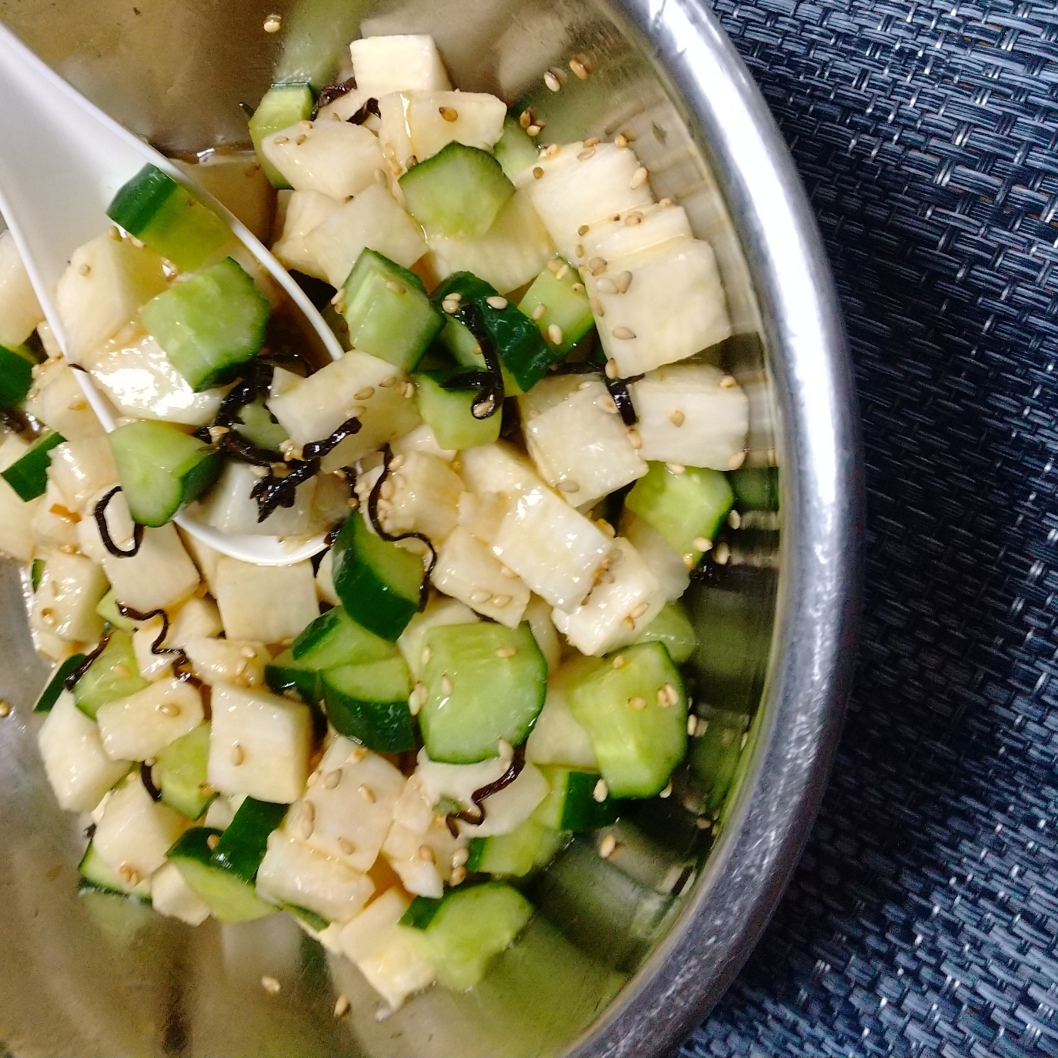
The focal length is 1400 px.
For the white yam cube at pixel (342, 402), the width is 0.015 m.
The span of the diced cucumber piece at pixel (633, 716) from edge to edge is 0.020 m.
